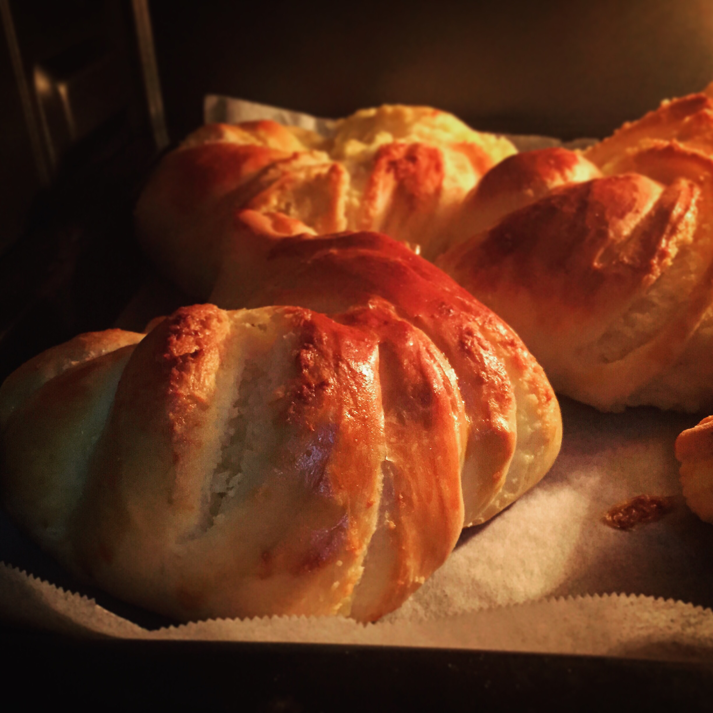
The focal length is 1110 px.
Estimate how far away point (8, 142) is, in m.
0.256
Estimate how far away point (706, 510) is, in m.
0.201
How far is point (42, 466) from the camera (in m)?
0.186
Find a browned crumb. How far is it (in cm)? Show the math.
Pixel: (639, 511)
Edge pixels: (602, 521), (674, 501)
Apparent size = sqrt((674 - 602)**2 + (521 - 501)**2) = 75 px
True size ~ 1.4 cm
Depth = focal length * true size / apparent size = 1110 * 1.4 / 75 = 20.7 cm
